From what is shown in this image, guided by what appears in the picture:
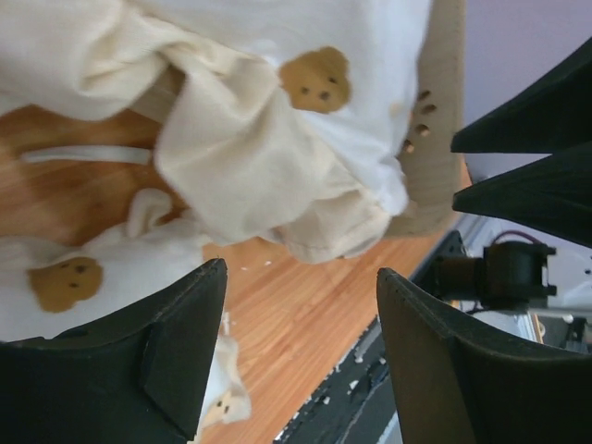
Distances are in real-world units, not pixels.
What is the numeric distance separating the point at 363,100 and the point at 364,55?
0.02 m

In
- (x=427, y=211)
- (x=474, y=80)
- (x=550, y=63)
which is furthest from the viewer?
(x=474, y=80)

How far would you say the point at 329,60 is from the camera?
169 millimetres

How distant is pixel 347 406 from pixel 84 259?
1.013 ft

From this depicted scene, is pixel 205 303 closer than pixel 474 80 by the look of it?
Yes

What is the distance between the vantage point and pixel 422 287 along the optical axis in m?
0.50

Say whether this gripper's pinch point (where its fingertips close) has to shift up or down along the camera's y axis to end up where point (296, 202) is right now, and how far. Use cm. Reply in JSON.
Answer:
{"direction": "up", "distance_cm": 3.1}

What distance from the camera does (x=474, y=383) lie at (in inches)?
2.40

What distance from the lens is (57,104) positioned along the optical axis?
0.13 metres

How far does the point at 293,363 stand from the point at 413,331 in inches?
10.60

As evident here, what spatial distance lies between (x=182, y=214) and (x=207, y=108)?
123 millimetres

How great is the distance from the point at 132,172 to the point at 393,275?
0.21 metres

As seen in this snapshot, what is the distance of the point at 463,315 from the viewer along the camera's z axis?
93 mm

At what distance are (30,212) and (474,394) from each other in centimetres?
24.6

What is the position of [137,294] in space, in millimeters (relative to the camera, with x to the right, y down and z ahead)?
(-88, 37, 193)

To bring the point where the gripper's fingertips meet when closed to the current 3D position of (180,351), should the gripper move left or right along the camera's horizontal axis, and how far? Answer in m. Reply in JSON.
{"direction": "left", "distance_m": 0.030}

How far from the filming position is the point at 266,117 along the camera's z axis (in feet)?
0.56

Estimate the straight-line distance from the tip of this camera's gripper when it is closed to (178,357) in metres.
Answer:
0.07

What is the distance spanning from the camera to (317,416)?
0.35 meters

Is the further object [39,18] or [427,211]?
[427,211]

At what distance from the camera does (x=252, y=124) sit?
6.55 inches

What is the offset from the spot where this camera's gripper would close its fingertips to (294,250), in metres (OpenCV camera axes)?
(-0.005, 0.001, 0.129)

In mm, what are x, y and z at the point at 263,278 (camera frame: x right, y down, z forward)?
(-35, 48, 325)

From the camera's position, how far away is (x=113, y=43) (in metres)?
0.12

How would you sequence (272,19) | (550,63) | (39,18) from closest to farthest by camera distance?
(39,18)
(272,19)
(550,63)

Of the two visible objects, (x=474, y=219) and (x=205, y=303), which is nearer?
(x=205, y=303)

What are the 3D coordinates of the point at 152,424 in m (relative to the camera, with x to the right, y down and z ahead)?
(-0.033, 0.043, 0.078)
